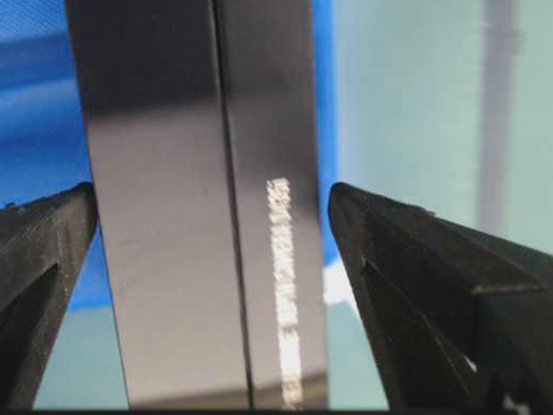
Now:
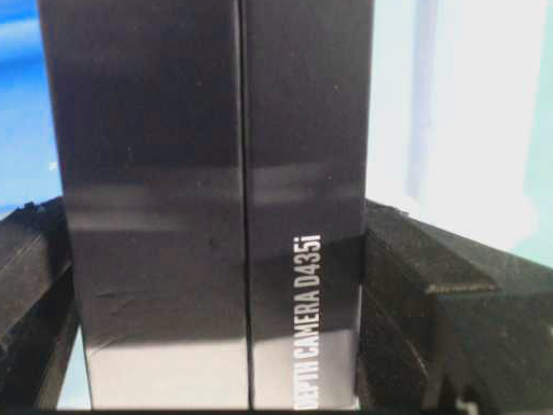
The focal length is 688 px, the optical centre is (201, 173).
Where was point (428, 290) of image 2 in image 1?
on the gripper
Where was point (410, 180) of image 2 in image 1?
hidden
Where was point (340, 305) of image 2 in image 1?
moved
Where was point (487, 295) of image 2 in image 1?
on the gripper
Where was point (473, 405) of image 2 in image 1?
on the gripper
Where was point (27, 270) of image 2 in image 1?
on the gripper
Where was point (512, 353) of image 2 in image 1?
on the gripper
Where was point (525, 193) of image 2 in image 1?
out of view
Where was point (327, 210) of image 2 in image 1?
moved
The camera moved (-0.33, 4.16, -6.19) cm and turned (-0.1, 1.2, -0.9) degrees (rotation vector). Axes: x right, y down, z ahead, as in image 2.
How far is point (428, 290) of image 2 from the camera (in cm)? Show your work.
Match in image 1: it moves with the camera, so can't triangulate
Estimated depth ≈ 9.9 cm
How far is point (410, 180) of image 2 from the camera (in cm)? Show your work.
Match in image 1: hidden, so can't triangulate
Estimated depth ≈ 31.5 cm
